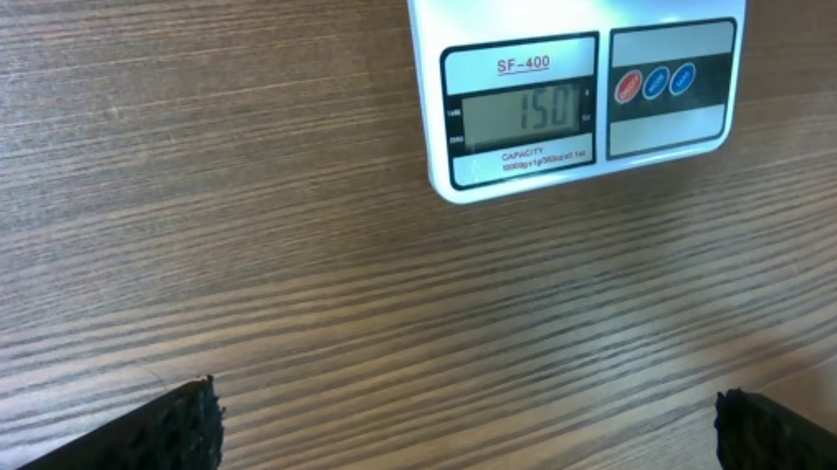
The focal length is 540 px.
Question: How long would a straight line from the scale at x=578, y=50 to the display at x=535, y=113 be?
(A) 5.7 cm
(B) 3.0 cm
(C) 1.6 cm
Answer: B

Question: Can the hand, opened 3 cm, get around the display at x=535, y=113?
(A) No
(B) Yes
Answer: B

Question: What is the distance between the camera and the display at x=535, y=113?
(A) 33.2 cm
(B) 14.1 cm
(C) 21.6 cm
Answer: C

